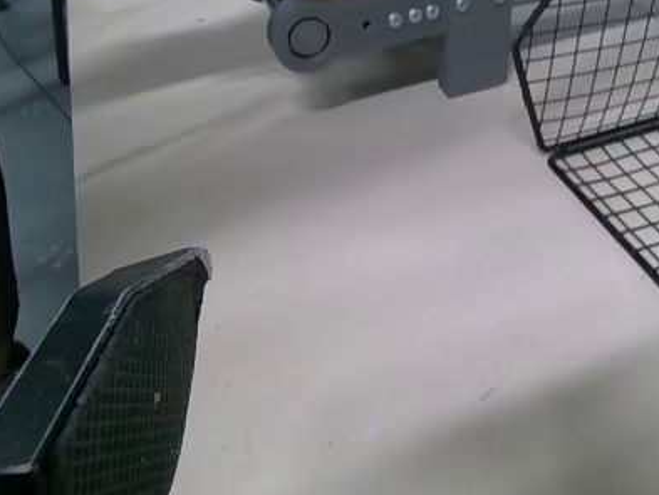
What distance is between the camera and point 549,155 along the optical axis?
33.7 centimetres

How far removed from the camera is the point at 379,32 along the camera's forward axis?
34.4cm

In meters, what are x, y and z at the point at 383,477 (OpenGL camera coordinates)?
(0.018, -0.077, -0.222)

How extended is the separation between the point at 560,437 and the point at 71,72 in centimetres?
40.9

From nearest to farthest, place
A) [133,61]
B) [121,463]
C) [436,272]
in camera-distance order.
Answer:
[121,463]
[436,272]
[133,61]

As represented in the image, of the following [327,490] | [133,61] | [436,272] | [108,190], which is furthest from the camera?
[133,61]

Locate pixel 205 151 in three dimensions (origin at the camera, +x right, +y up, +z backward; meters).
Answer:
(-0.070, 0.055, -0.382)

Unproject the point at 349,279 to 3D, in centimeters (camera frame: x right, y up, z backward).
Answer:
(0.9, -1.4, -29.1)

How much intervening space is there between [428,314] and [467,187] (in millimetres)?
87

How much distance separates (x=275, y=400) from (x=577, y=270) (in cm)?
13.8

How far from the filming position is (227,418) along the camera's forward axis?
247 millimetres

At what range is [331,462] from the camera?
0.751 feet

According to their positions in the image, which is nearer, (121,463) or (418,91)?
(121,463)

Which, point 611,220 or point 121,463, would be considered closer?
point 121,463

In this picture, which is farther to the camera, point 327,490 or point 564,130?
point 564,130

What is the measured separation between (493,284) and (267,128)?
178 millimetres

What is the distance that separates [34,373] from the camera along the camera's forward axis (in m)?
0.068

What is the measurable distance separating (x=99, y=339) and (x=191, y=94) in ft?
1.247

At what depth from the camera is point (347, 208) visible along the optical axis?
32.9 cm

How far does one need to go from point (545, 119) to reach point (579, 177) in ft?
0.165

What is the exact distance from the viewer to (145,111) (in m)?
0.423

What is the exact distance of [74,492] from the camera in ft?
0.208

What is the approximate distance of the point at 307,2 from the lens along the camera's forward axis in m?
0.323
